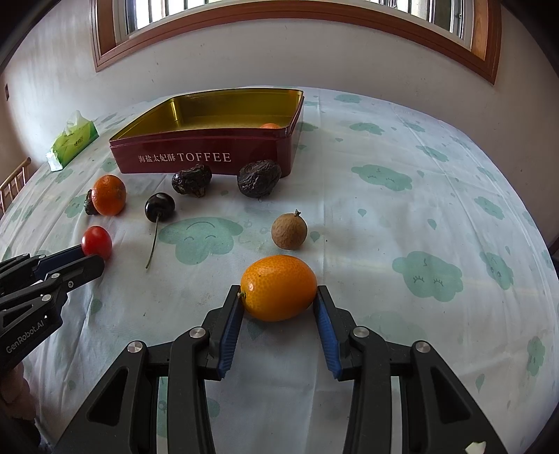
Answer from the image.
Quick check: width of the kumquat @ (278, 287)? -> 3.9 cm
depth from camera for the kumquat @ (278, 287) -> 10.2 cm
